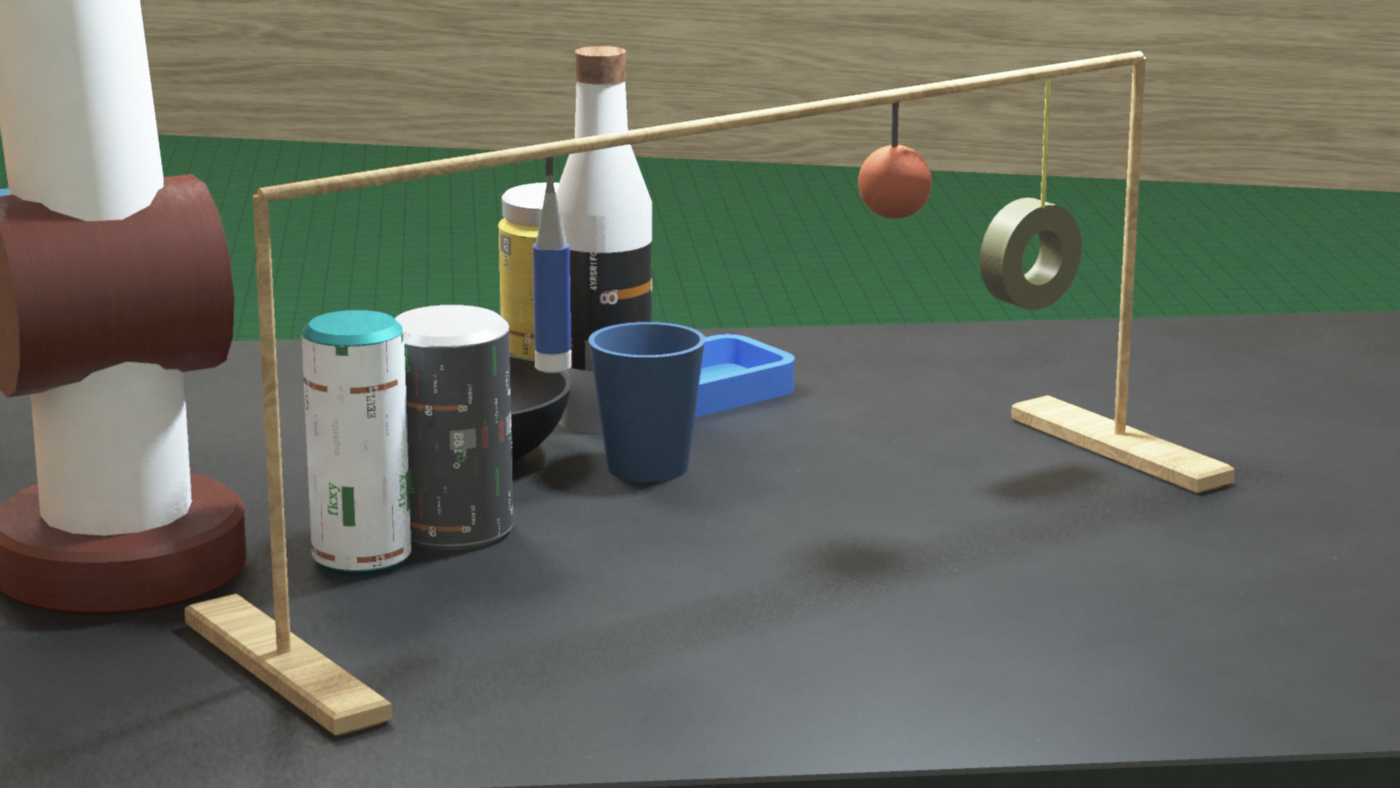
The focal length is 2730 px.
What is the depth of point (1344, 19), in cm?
494.5
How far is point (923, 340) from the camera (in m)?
1.85
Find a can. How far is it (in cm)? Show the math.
Location: (356, 441)
Edge pixels: (351, 310), (361, 575)
Span in the image = √((361 - 351)² + (575 - 310)²) = 265 px
Actual span ≈ 14.1 cm
Depth = focal length × actual span / span in the image = 2730 × 14.1 / 265 = 145.3 cm
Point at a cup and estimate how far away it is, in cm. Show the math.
Location: (647, 397)
Edge pixels: (647, 322), (647, 481)
Span in the image = 481 - 322 = 159 px
Actual span ≈ 9.8 cm
Depth = focal length × actual span / span in the image = 2730 × 9.8 / 159 = 168.3 cm
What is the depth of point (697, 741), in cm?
126.3
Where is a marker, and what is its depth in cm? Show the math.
Location: (551, 289)
Edge pixels: (550, 175), (552, 372)
Span in the image = √((552 - 550)² + (372 - 175)²) = 197 px
Actual span ≈ 10.0 cm
Depth = focal length × actual span / span in the image = 2730 × 10.0 / 197 = 138.6 cm
